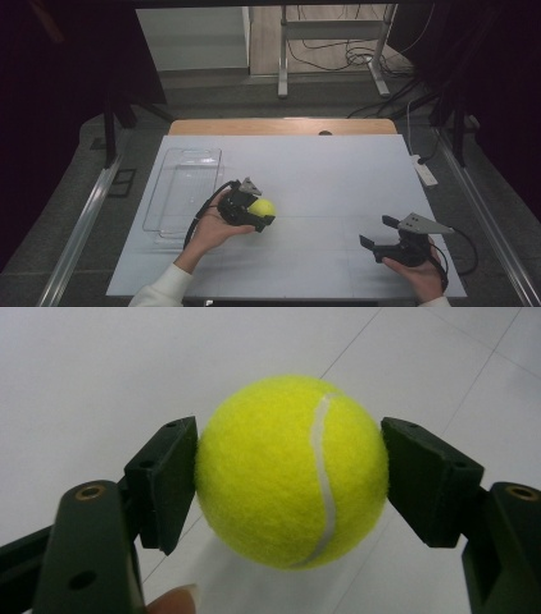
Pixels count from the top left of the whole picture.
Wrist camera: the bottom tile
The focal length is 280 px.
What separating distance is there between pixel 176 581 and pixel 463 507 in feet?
0.448

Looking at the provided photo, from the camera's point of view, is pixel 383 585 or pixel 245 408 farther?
pixel 383 585

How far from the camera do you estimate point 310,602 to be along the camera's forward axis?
15.1cm

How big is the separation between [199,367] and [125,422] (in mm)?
61

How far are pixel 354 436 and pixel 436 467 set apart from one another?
0.025 meters

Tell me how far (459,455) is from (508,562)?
0.031 metres

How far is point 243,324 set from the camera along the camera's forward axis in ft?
0.679

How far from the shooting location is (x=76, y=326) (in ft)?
0.632

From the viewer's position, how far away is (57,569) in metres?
0.052

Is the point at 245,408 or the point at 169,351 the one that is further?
the point at 169,351

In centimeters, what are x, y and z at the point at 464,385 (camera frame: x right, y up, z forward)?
(14.8, 5.7, 20.9)

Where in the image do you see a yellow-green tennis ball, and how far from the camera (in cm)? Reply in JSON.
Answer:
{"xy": [291, 471], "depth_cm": 8.1}

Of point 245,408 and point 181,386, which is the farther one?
point 181,386

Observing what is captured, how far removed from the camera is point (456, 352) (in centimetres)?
21.9

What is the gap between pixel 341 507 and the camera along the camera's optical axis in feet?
0.276

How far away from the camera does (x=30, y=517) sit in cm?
15.1

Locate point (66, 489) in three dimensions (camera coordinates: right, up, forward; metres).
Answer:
(-0.117, -0.016, 0.157)

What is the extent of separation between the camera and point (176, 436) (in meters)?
0.092
